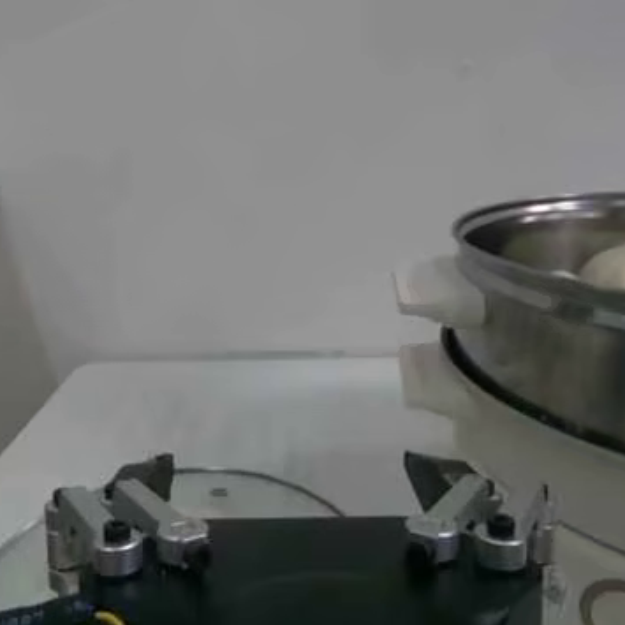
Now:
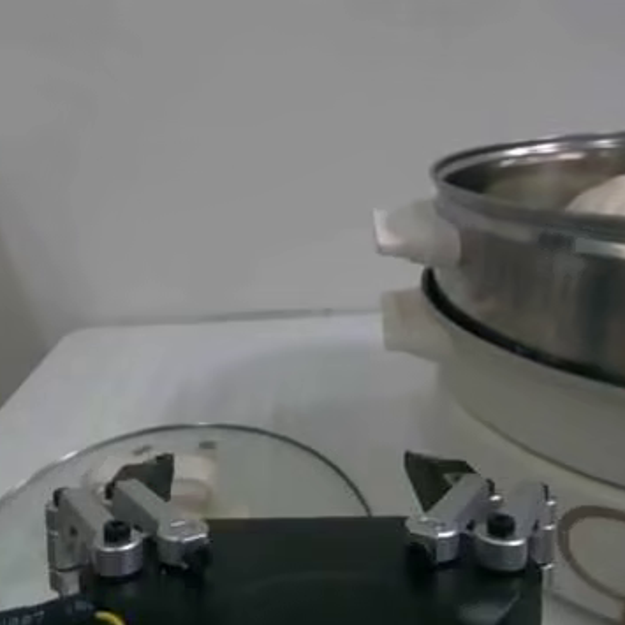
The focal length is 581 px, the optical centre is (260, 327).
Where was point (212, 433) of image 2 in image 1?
[223, 480]
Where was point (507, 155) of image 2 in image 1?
[530, 212]
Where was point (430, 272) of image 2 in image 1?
[450, 329]
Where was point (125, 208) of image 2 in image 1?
[142, 245]
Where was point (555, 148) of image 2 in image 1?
[577, 206]
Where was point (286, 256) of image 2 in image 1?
[299, 297]
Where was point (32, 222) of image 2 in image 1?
[49, 256]
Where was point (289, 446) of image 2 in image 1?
[300, 494]
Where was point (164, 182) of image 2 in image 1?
[181, 221]
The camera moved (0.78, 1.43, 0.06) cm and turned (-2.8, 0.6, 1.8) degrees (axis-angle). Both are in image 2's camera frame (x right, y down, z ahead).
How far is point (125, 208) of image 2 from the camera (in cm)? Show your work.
Match in image 1: (142, 245)
Lens distortion: small
With the camera's turn undone = (142, 245) rotated by (2.8, -0.6, -1.8) degrees = (132, 220)
Parallax in y = 220 - 208 = 12 px
Pixels from centre = 220 - 327 = -107 px
Depth = (focal length * move down - pixels from centre * move ahead) / parallax = (581 * 1.43 - (-107) * 0.06) / 12 = (830.83 - (-6.42)) / 12 = 837.25 / 12 = 69.8 cm
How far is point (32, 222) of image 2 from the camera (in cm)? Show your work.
Match in image 1: (49, 256)
Lens distortion: small
With the camera's turn undone = (49, 256) rotated by (2.8, -0.6, -1.8) degrees = (38, 234)
Parallax in y = 234 - 222 = 12 px
Pixels from centre = 234 - 327 = -93 px
Depth = (focal length * move down - pixels from centre * move ahead) / parallax = (581 * 1.43 - (-93) * 0.06) / 12 = (830.83 - (-5.58)) / 12 = 836.41 / 12 = 69.7 cm
